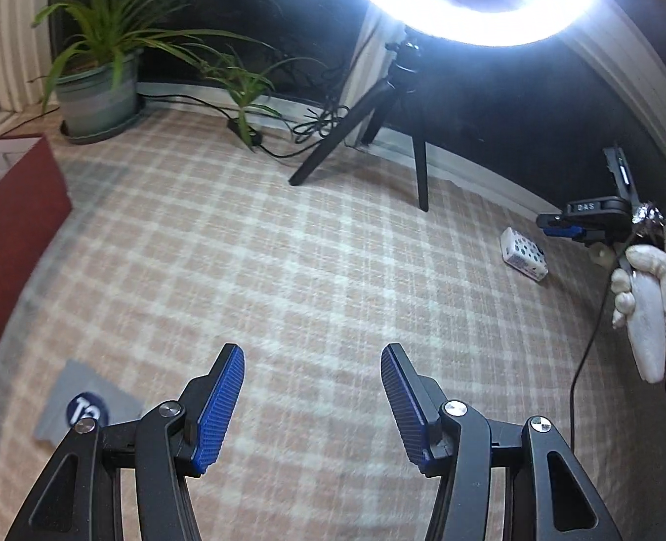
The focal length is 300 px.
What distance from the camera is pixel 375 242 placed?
1.048 ft

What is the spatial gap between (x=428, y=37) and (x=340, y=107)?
22.7 centimetres

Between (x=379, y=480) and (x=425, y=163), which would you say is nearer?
(x=379, y=480)

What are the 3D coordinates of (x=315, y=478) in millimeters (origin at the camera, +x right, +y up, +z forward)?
(-10, -144, 174)

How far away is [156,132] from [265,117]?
166 millimetres

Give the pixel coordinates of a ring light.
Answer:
(457, 18)

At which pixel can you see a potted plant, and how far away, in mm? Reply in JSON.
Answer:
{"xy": [97, 96], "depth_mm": 258}

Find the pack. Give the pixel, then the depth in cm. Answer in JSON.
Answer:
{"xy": [522, 254], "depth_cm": 35.0}

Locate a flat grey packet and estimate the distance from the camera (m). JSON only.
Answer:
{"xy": [87, 407], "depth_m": 0.146}

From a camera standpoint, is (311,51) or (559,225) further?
(311,51)

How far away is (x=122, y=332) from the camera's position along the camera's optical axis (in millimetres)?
193

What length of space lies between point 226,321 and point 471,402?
225 millimetres

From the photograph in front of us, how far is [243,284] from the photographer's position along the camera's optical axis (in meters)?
0.25

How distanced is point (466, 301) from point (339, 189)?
194 millimetres

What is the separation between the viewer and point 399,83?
260 mm

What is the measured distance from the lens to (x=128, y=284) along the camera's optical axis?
217mm

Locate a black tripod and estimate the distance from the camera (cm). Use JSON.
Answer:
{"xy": [419, 132], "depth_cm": 30.3}

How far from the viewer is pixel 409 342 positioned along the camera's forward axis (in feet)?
0.85

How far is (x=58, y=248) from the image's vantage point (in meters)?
0.21

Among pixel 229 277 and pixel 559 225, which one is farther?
pixel 559 225

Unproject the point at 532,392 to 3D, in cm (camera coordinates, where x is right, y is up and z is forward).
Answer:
(21.9, -13.0, 25.9)

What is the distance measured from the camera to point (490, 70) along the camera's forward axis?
1.118 ft
